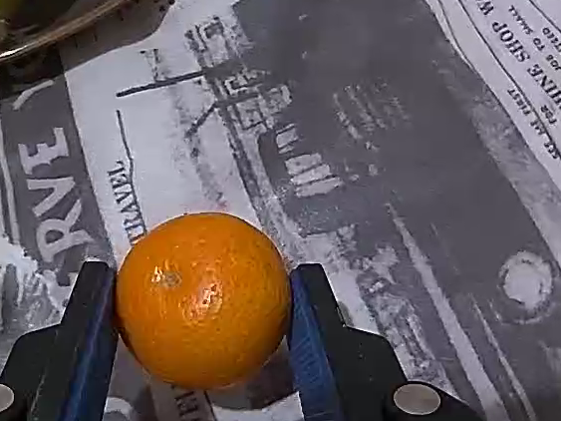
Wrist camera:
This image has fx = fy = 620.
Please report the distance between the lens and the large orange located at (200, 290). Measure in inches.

4.1

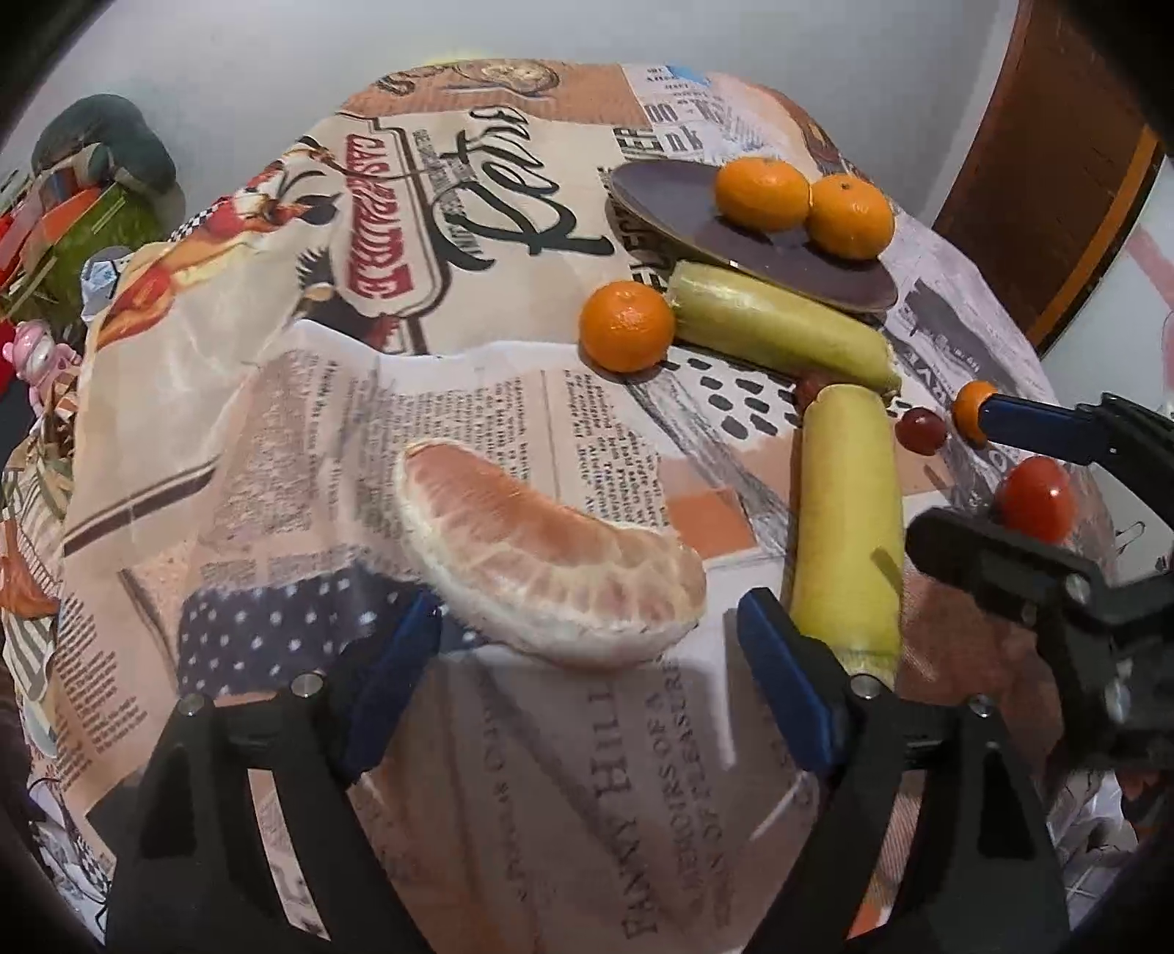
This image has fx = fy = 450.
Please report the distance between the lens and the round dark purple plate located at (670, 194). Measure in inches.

9.9

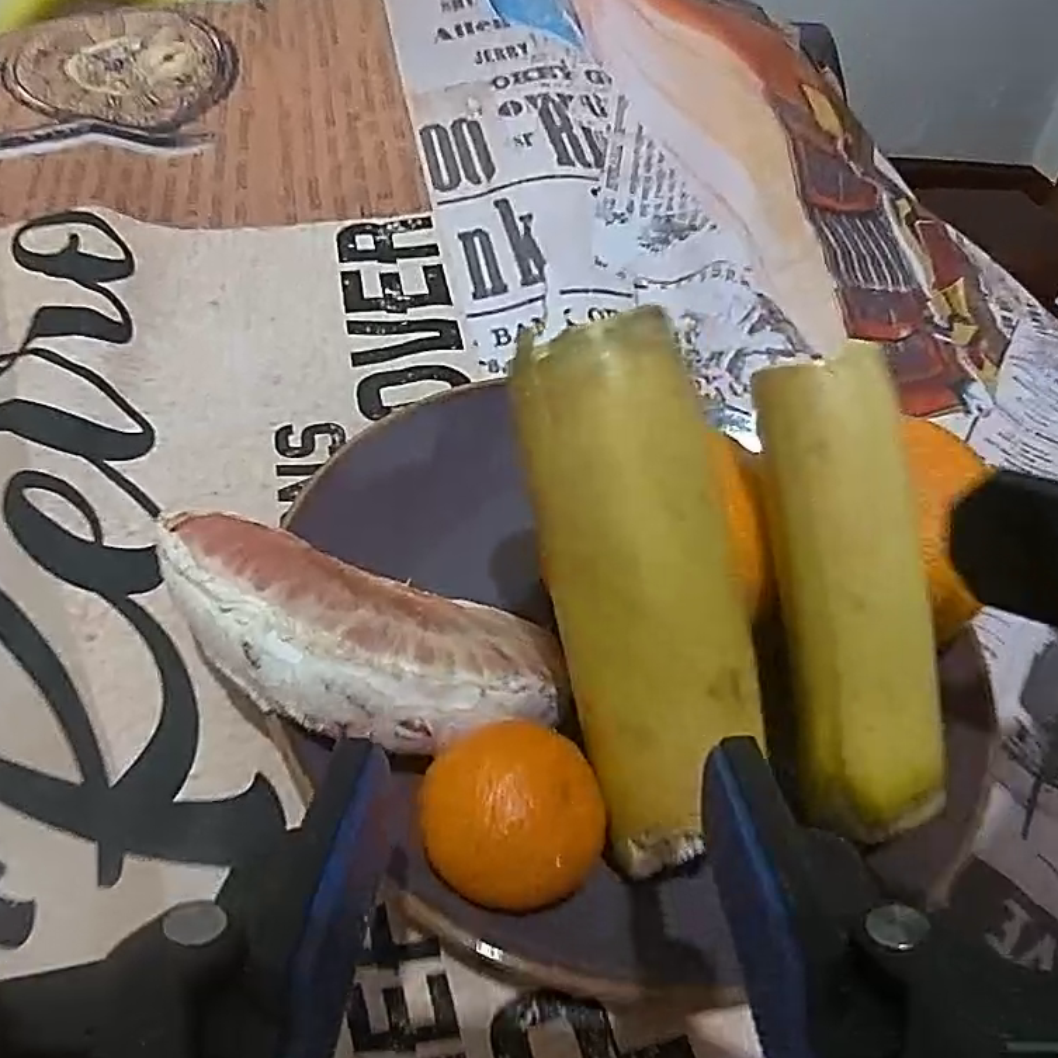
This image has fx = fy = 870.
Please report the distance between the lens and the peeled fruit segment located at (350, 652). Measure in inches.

6.6

